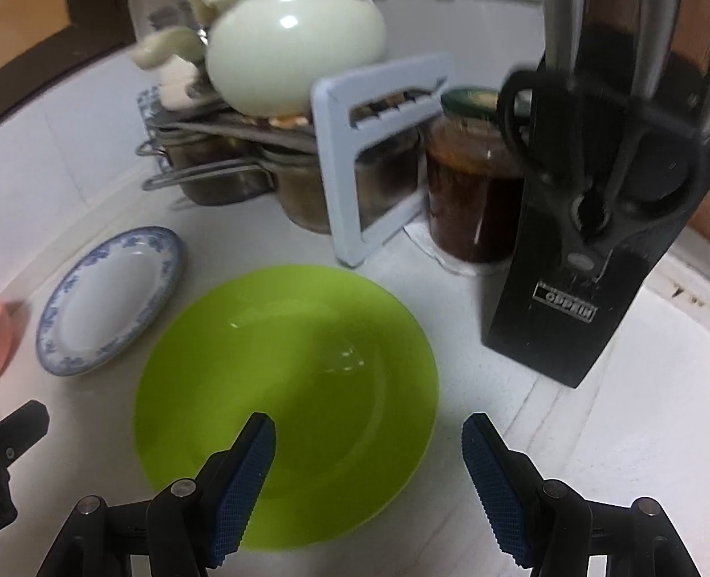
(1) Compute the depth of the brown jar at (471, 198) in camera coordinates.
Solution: Somewhere near 9.9 inches.
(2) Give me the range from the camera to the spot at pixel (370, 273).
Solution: About 11.9 inches from the camera.
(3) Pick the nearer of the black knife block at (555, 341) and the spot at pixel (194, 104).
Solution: I'd say the black knife block at (555, 341).
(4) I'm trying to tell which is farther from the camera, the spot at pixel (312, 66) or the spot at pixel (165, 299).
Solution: Looks like the spot at pixel (165, 299).
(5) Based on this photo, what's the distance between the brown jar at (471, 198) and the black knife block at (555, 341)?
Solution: About 4.8 inches.
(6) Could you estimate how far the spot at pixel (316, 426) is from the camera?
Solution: 8.1 inches, roughly.
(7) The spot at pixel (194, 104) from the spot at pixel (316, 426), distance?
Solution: About 13.6 inches apart.
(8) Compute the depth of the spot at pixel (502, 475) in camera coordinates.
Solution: Around 2.9 inches.
